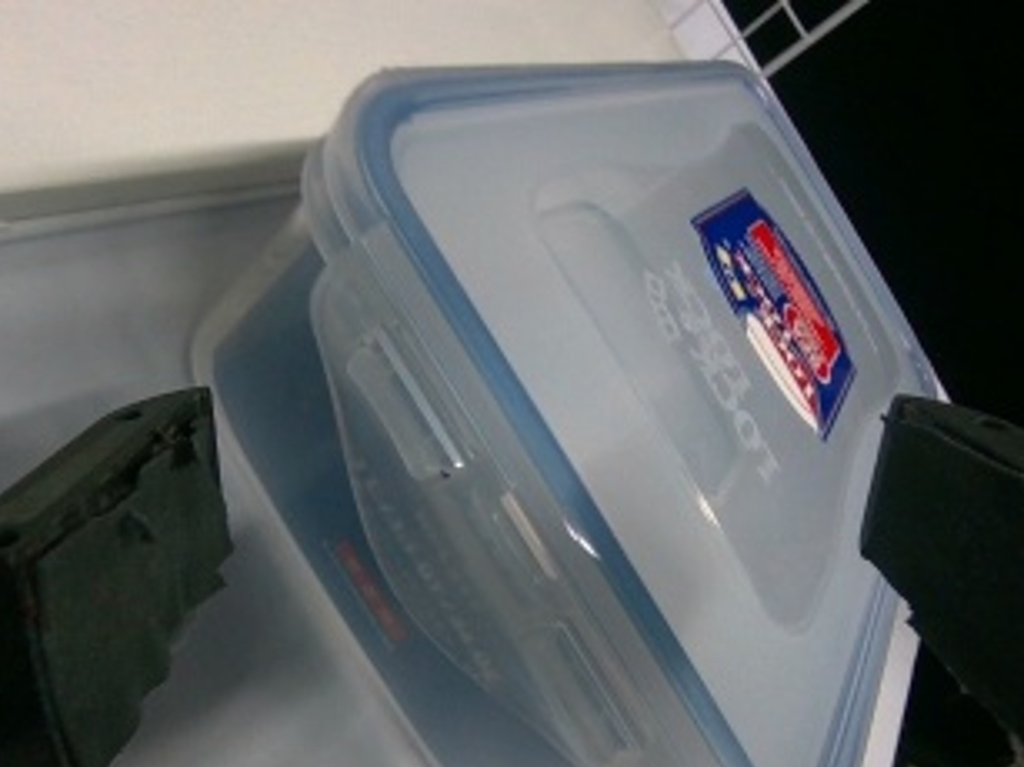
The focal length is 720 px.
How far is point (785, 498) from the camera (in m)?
0.128
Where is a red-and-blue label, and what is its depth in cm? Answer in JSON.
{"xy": [758, 268], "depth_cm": 15.9}
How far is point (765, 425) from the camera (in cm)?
13.2
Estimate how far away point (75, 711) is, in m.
0.065
